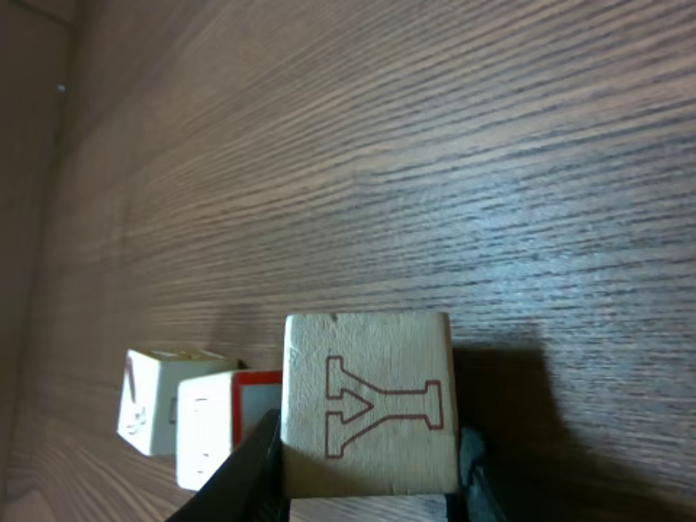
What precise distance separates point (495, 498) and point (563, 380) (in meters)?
0.034

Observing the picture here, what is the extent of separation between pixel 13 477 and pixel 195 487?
414 millimetres

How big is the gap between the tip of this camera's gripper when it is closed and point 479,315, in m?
0.034

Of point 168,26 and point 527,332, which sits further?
point 168,26

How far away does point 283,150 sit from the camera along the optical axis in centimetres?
17.1

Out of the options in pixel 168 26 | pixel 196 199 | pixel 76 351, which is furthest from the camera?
pixel 76 351

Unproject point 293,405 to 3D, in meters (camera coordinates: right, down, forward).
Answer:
(-0.009, 0.025, 0.082)

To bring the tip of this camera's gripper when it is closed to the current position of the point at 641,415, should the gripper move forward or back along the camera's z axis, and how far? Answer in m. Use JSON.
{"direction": "back", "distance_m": 0.018}

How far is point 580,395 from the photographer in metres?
0.085

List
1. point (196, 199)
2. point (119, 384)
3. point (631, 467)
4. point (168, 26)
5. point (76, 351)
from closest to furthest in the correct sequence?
point (631, 467)
point (196, 199)
point (119, 384)
point (168, 26)
point (76, 351)

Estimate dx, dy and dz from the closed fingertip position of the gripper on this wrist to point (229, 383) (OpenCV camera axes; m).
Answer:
(-0.035, -0.004, 0.025)

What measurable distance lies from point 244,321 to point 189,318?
4.6 centimetres

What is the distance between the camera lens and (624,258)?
82 mm

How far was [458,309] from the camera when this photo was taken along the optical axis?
10.7 cm

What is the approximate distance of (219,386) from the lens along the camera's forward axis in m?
0.123

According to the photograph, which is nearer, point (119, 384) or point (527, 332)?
point (527, 332)

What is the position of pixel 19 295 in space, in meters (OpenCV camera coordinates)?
(-0.320, 0.033, 0.474)

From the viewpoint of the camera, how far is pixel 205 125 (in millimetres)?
225

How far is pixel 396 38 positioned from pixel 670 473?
123 millimetres

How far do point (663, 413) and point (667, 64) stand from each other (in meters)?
0.061

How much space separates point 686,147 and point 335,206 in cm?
9.2

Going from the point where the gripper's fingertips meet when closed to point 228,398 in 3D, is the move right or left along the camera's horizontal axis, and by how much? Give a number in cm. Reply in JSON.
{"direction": "left", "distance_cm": 3.5}

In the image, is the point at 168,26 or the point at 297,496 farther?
the point at 168,26

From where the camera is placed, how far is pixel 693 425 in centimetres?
7.1

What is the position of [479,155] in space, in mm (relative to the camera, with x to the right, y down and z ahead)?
(31, -25, 109)

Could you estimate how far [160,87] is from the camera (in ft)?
0.915

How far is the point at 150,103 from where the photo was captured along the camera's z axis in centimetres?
28.8
